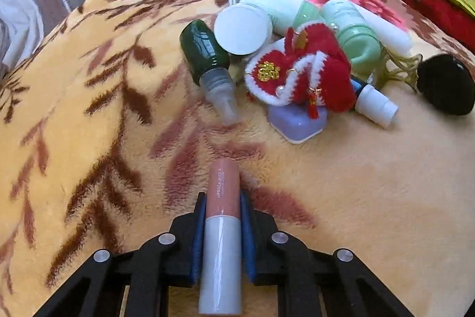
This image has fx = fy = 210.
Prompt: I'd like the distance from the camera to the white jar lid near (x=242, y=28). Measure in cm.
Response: 12.3 cm.

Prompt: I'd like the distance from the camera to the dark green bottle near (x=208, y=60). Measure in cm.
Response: 13.8 cm.

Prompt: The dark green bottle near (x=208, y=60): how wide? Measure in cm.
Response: 2.8 cm.

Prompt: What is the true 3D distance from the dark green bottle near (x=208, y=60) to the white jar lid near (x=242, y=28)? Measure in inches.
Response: 1.3 in.

